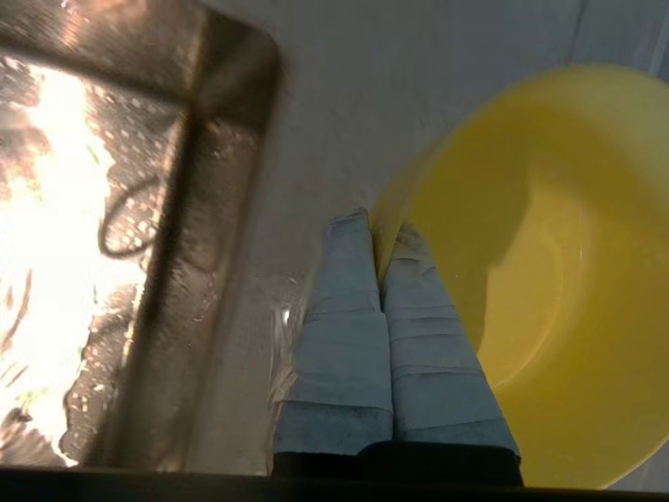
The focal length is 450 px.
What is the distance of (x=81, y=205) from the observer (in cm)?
38.0

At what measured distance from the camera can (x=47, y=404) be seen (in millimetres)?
385

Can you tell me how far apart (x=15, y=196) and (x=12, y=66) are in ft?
0.34

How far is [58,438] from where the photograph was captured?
1.286 ft

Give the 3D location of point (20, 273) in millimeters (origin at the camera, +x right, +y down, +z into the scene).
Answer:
(-263, 19, 367)

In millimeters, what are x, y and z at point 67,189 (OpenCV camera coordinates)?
(-227, -52, 375)

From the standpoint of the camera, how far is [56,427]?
390 millimetres

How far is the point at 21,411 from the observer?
0.38 meters

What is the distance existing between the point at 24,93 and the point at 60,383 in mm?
248

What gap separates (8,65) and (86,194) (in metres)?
0.12

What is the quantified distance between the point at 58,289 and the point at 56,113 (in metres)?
0.15

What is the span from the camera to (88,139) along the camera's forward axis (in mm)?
378

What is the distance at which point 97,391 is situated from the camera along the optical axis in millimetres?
400

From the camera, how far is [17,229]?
0.36 m

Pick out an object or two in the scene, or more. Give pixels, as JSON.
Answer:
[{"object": "pale yellow bowl", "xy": [611, 265]}]
